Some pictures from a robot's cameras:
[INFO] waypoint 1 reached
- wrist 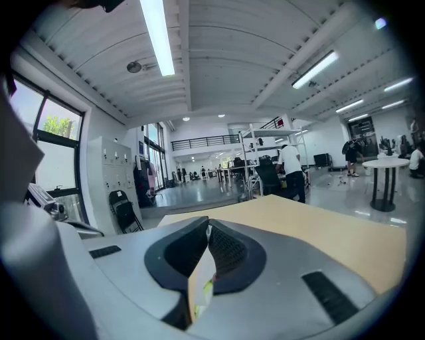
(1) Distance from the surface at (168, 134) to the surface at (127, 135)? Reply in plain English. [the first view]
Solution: A string stretched from the surface at (127, 135) to the surface at (168, 134) would measure 1.90 metres.
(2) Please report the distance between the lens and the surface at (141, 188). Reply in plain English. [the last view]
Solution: The surface at (141, 188) appears at a camera distance of 2.43 metres.
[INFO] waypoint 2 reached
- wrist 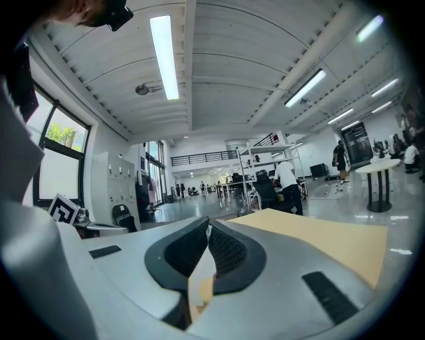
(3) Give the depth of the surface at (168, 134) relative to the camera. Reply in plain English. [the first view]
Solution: In camera coordinates, the surface at (168, 134) has a depth of 4.02 metres.
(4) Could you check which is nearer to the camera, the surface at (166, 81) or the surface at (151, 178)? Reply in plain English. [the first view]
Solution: In the depth comparison of the surface at (166, 81) and the surface at (151, 178), the closer one is the surface at (166, 81).
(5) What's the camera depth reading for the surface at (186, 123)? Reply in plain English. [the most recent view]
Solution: The z-distance from the camera to the surface at (186, 123) is 2.53 metres.
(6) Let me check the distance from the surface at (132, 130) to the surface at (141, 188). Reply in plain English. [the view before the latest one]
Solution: The 3D distance between the surface at (132, 130) and the surface at (141, 188) comes to 1.79 metres.
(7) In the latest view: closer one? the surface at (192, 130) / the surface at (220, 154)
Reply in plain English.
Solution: Of the surface at (192, 130) and the surface at (220, 154), the camera is closer to the surface at (192, 130).
